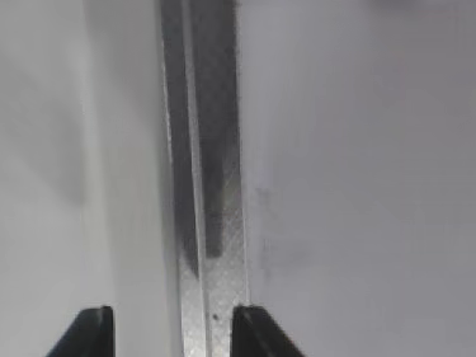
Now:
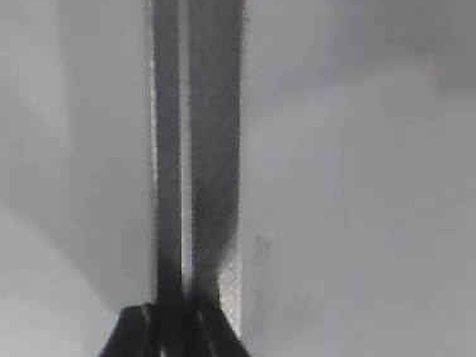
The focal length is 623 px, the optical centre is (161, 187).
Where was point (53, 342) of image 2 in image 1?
[92, 282]
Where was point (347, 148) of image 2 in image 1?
[333, 109]
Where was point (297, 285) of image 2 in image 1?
[296, 228]
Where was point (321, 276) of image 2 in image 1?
[316, 220]
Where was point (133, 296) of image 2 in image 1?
[158, 241]
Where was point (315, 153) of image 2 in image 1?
[306, 114]
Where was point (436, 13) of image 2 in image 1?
out of view
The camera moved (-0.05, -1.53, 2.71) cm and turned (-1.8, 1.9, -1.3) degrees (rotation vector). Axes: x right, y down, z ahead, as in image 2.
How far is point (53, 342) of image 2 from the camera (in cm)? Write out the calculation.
Match in image 1: (92, 282)
Lens distortion: small
Corrected for the turn = (92, 282) rotated by (1.8, -1.9, 1.3) degrees = (69, 261)
Parallax in y = 261 - 342 = -81 px
Pixels from centre = 261 - 187 = 74 px
Depth = (focal length * move down - pixels from centre * move ahead) / parallax = (623 * (-1.53) - 74 * 2.71) / (-81) = (-953.19 - 200.54) / (-81) = -1153.73 / (-81) = 14.2 cm
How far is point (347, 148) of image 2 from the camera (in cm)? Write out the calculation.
Match in image 1: (333, 109)
Lens distortion: small
Corrected for the turn = (333, 109) rotated by (1.8, -1.9, 1.3) degrees = (314, 93)
Parallax in y = 93 - 148 = -55 px
Pixels from centre = 93 - 187 = -94 px
Depth = (focal length * move down - pixels from centre * move ahead) / parallax = (623 * (-1.53) - (-94) * 2.71) / (-55) = (-953.19 - (-254.74)) / (-55) = -698.45 / (-55) = 12.7 cm
